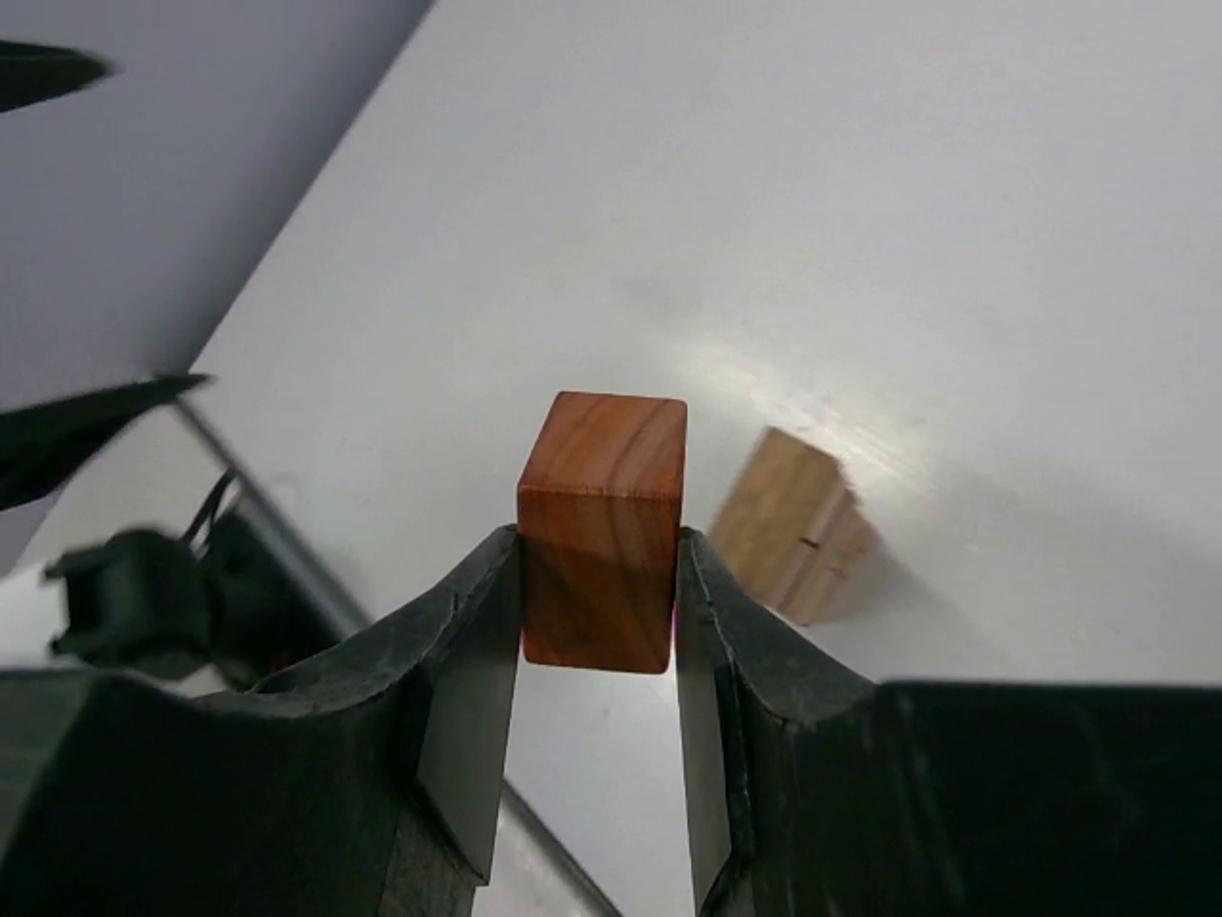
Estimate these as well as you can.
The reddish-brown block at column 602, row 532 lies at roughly 136 mm from the camera.
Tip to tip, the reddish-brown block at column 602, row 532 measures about 58 mm.
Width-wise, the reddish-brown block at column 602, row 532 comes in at 29 mm.
